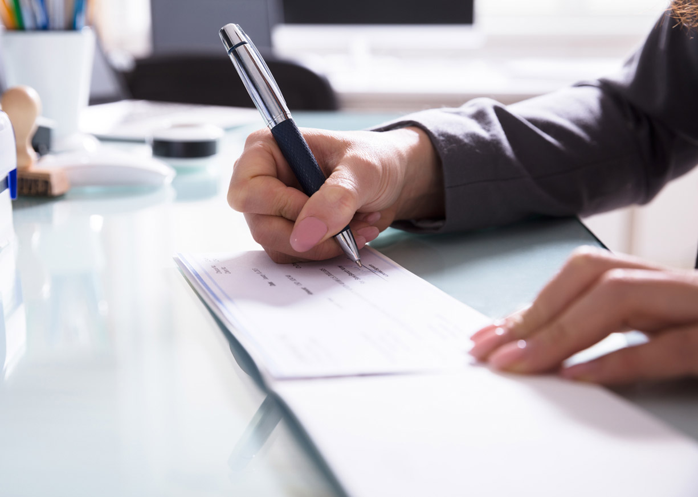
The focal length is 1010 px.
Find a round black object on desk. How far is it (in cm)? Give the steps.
Location: (186, 142)
Edge pixels: (151, 146), (220, 139)
Size in the image = sqrt((220 - 151)^2 + (146 - 139)^2) = 69 px
Actual size: about 5.8 cm
Distance = focal length * actual size / size in the image = 1010 * 5.8 / 69 = 84.9 cm
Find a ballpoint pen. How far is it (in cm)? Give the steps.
Location: (279, 120)
Edge pixels: (227, 25), (359, 264)
Size in the image = sqrt((359 - 227)^2 + (264 - 25)^2) = 273 px
Actual size: about 15.7 cm
Distance = focal length * actual size / size in the image = 1010 * 15.7 / 273 = 58.1 cm
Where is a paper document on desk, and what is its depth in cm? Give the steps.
Location: (334, 314)
Edge pixels: (187, 276), (468, 337)
Size in the image = sqrt((468 - 187)^2 + (337 - 276)^2) = 288 px
Actual size: about 14.1 cm
Distance = focal length * actual size / size in the image = 1010 * 14.1 / 288 = 49.4 cm
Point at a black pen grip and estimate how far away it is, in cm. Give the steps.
Location: (298, 156)
Edge pixels: (281, 122), (317, 190)
Size in the image = sqrt((317 - 281)^2 + (190 - 122)^2) = 77 px
Actual size: about 4.4 cm
Distance = focal length * actual size / size in the image = 1010 * 4.4 / 77 = 57.7 cm
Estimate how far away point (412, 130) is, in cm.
64.2
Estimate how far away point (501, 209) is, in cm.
63.7
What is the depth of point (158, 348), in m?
0.48
